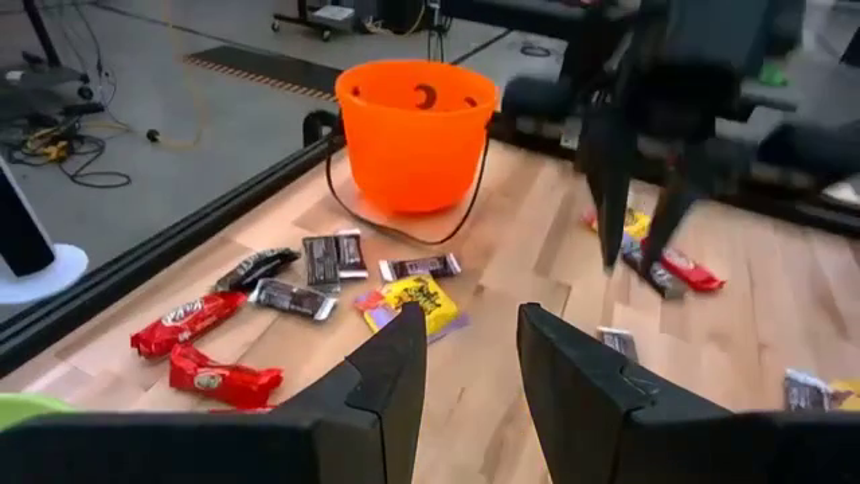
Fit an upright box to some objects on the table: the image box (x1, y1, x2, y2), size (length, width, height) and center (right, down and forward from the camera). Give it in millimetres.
red candy wrapper: [130, 292, 247, 359], [86, 28, 18], [-195, 67, 360] mm
black candy wrapper: [214, 247, 301, 292], [75, 25, 18], [-164, 28, 412] mm

